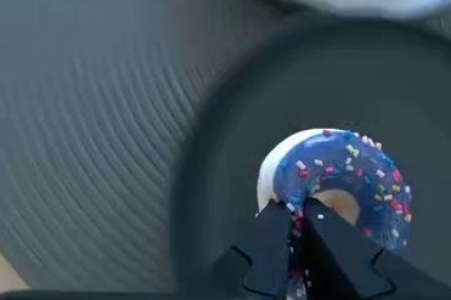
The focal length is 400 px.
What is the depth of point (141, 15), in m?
0.203
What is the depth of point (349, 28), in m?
0.199
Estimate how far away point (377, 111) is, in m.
0.211
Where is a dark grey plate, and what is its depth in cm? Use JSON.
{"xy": [368, 77], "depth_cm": 21.2}
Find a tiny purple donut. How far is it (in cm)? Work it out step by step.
Pixel: (327, 164)
Opposite edges: (263, 162), (410, 201)
Apparent size = √((410 - 263)² + (201 - 162)²) = 152 px
Actual size ≈ 4.2 cm
Distance = focal length × actual size / apparent size = 400 × 4.2 / 152 = 11.1 cm
